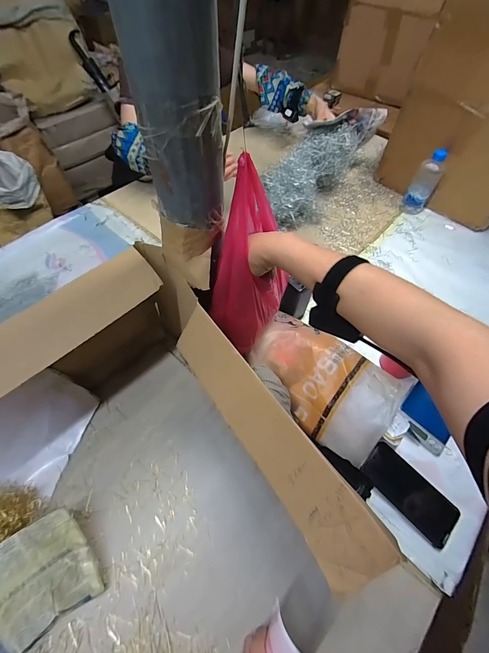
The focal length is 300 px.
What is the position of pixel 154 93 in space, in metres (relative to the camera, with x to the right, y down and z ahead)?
(-0.080, -0.206, 0.263)

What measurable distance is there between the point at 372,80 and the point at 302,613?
1862 mm

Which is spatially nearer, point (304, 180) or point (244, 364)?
point (244, 364)

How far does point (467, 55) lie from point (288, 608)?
121.3 cm

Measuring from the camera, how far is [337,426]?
522 millimetres

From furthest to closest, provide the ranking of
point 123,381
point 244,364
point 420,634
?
point 123,381
point 420,634
point 244,364

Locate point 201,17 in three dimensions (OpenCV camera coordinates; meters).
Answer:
(-0.033, -0.239, 0.230)

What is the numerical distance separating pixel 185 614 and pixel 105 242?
856mm

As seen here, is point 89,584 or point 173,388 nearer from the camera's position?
point 89,584

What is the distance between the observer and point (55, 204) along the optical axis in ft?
5.843

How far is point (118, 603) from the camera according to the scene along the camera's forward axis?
0.452 meters

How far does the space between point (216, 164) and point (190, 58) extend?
9.9cm

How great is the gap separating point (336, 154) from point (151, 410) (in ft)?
2.935

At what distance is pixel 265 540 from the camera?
19.51 inches

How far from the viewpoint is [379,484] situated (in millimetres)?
539

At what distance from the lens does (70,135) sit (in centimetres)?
183.5

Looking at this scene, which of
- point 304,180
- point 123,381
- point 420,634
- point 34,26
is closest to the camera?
point 420,634

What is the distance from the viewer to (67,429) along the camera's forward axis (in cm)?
57.6

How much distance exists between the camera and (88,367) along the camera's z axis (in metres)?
0.595

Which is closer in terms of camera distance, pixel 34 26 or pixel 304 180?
pixel 304 180

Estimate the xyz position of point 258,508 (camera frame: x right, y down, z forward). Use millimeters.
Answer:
(24, 316, 517)

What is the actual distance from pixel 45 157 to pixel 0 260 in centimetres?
122.8

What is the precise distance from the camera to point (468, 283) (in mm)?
850
